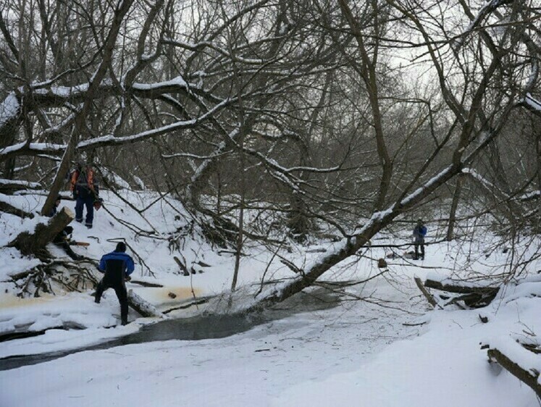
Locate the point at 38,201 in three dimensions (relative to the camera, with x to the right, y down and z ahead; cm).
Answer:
(-574, -4, 1305)

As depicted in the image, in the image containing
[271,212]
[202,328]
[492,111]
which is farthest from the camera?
[271,212]

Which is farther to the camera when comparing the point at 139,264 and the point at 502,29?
the point at 139,264

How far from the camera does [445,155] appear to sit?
14500mm

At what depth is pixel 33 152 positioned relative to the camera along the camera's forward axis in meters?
10.3

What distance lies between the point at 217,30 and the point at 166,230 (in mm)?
8242

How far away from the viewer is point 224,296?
36.6 feet

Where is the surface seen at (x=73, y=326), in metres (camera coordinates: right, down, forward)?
(-3.69, 2.30, 9.86)

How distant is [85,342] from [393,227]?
6672 mm

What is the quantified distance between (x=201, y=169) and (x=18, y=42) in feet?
15.5

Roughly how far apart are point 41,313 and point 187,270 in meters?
5.95

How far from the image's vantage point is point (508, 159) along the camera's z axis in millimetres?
11164

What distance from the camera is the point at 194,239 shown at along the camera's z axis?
17938 mm

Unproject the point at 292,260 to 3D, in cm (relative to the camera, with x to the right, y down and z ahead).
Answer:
(62, 157, 1458)

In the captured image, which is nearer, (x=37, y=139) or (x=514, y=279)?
(x=514, y=279)

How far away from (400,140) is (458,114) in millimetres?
6469

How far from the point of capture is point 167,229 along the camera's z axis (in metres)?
17.7

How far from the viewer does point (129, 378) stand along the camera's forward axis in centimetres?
642

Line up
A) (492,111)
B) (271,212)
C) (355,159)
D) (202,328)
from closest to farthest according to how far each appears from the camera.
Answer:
(492,111) → (202,328) → (271,212) → (355,159)

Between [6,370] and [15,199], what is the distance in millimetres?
7013

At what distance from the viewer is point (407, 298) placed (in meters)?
12.1

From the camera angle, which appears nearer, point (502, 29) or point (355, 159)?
point (502, 29)

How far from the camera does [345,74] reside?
11.4 meters
